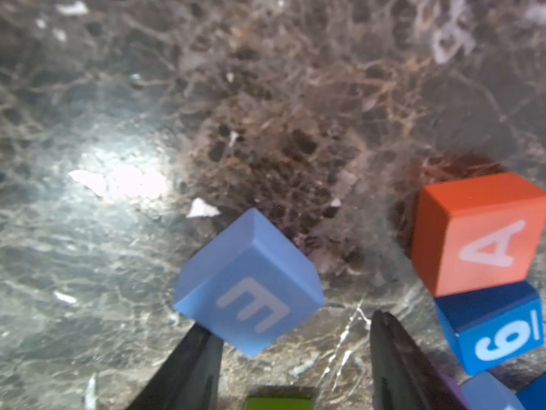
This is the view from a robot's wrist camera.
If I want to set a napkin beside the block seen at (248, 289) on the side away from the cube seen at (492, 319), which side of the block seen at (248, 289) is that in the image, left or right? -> Left.
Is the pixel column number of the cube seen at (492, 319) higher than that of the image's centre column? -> Yes.
